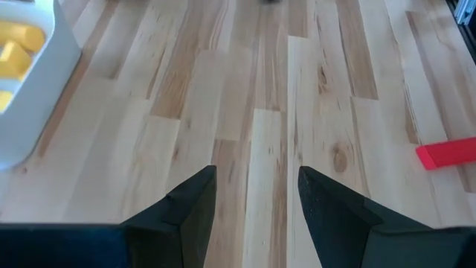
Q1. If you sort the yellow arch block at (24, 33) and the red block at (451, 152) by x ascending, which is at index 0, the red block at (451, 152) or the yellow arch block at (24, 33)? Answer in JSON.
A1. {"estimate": "the yellow arch block"}

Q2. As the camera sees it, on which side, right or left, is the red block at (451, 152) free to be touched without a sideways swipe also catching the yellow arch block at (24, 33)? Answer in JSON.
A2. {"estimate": "right"}

